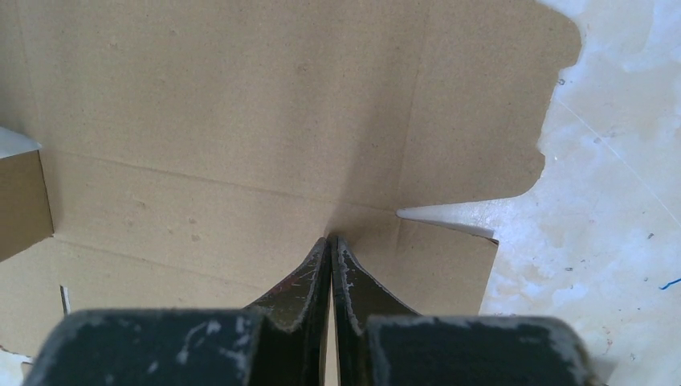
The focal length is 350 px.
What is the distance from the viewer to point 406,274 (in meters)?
0.149

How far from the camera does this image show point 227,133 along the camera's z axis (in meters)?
0.145

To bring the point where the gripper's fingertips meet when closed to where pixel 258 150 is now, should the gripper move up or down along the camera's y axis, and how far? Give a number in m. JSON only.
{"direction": "up", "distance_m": 0.039}

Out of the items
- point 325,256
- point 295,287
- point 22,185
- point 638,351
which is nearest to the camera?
point 295,287

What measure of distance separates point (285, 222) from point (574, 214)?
114mm

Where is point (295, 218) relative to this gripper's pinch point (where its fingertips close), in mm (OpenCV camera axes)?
(-16, -11, 2)

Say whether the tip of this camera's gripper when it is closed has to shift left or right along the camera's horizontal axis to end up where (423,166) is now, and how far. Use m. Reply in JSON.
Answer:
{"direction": "right", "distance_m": 0.036}

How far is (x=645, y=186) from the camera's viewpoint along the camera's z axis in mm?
120

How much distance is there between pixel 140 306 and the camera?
18.6cm

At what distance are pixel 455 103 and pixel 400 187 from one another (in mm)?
37

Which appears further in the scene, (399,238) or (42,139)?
(42,139)

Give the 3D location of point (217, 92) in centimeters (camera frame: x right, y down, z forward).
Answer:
(-5.0, -4.1, 14.0)

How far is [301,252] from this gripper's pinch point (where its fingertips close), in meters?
0.016

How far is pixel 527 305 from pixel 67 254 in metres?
0.228

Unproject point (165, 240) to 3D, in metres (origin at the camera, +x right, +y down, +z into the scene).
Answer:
(-0.086, 0.022, 0.169)

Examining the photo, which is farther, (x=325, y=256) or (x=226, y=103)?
(x=226, y=103)

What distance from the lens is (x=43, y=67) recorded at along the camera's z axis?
0.152m

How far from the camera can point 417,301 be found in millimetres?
152

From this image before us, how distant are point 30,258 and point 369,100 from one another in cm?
20.6

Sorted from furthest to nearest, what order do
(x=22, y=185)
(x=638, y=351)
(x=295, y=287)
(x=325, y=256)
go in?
1. (x=22, y=185)
2. (x=638, y=351)
3. (x=325, y=256)
4. (x=295, y=287)

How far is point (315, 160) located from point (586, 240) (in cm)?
10.9

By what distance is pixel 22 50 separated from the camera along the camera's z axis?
5.97 inches

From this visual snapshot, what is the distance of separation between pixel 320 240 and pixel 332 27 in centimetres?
7.8

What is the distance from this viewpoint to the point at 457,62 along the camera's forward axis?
12.0cm

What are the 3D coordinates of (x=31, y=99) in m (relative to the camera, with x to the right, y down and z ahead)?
(-0.143, -0.044, 0.159)

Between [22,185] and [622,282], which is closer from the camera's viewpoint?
[622,282]

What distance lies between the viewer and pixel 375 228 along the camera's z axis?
14.5cm
